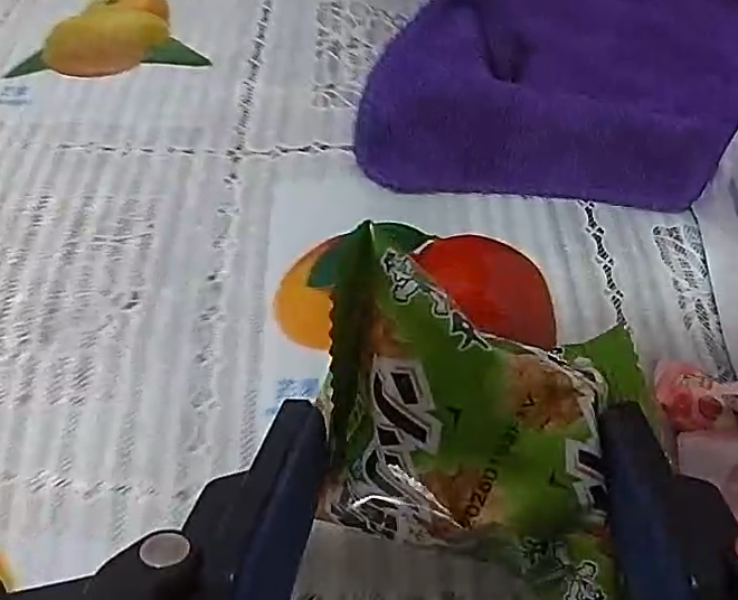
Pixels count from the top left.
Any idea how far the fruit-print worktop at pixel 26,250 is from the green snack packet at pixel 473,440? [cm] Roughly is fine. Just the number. 16
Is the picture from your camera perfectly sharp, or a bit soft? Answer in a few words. A bit soft and grainy.
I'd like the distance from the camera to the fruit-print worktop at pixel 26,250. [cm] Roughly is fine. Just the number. 20
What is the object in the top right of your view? It is a piece of purple fabric that looks like a folded towel or cloth.
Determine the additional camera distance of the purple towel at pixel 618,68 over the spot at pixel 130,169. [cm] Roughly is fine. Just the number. 6
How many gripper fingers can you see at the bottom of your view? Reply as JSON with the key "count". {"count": 2}
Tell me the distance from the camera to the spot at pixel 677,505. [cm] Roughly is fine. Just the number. 8
